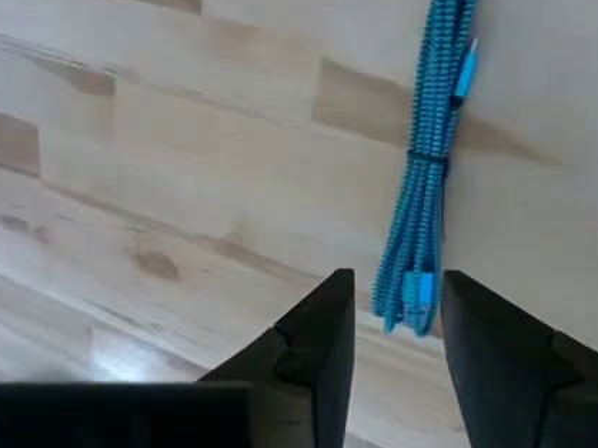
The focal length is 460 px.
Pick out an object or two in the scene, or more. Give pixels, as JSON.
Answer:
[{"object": "blue braided USB cable", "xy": [427, 173]}]

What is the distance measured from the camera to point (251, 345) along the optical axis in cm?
7.2

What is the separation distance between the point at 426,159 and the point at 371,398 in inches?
5.79

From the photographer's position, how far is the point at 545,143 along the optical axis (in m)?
0.184

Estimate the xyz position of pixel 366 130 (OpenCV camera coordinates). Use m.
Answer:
(0.032, -0.045, 0.219)

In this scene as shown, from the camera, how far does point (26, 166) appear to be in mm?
337

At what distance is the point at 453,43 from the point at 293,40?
7.8 cm

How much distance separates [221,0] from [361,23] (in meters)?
0.074

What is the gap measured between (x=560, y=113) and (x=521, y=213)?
0.046 metres

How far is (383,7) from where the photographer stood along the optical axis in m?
0.198

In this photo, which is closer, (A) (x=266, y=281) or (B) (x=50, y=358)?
(A) (x=266, y=281)

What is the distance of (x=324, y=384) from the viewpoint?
6.7 cm

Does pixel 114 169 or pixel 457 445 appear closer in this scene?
pixel 457 445

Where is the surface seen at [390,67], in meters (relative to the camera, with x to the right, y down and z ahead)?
(0.041, -0.071, 0.205)

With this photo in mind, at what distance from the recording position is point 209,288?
0.296 metres

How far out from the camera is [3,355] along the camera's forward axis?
42.6 centimetres

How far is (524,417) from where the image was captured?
0.202ft

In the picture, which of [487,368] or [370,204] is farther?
[370,204]
